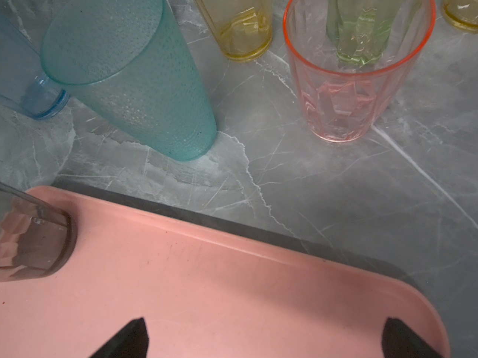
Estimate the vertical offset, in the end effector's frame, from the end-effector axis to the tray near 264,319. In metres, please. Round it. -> 0.08 m down.
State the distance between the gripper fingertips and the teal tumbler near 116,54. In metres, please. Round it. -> 0.20 m.
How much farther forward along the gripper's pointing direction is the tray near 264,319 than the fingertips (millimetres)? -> 63 mm.
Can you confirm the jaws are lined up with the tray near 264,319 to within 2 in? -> No.
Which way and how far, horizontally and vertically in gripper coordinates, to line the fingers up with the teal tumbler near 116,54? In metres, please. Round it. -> 0.10 m left; 0.09 m up.
